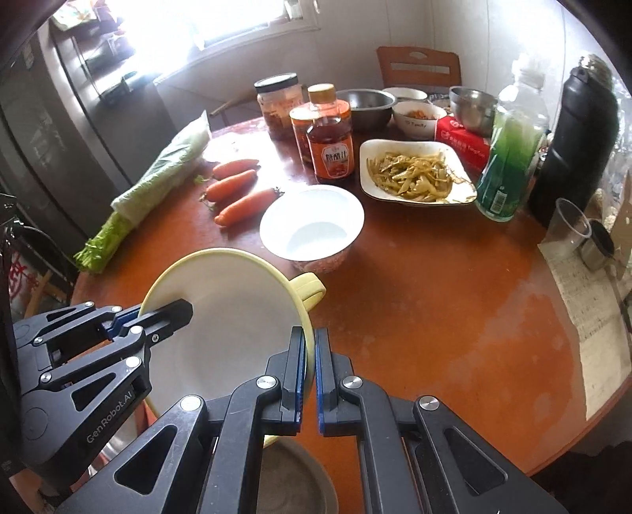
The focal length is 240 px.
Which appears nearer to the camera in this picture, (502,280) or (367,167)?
(502,280)

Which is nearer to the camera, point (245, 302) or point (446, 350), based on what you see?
point (245, 302)

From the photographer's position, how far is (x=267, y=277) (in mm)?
131

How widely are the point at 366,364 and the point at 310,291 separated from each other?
12.3 centimetres

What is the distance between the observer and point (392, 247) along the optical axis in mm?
276

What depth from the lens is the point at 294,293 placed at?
0.374 feet

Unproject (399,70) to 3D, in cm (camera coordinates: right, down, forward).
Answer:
(39.6, -90.4, 77.4)

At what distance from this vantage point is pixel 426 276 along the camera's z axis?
24.7 centimetres

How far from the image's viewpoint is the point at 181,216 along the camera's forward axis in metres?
0.394

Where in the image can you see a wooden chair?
[418, 68]

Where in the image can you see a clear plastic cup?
[567, 229]

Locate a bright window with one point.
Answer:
[236, 19]

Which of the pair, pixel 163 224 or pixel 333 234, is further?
pixel 163 224

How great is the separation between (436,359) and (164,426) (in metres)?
0.222

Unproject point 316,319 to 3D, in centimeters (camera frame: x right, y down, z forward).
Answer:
(0.5, 5.0, 24.5)

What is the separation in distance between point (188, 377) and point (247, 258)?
0.315 feet

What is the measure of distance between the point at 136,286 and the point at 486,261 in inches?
19.88

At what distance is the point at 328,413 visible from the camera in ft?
0.226

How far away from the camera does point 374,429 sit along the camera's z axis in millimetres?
56

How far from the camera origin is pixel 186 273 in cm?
13.8
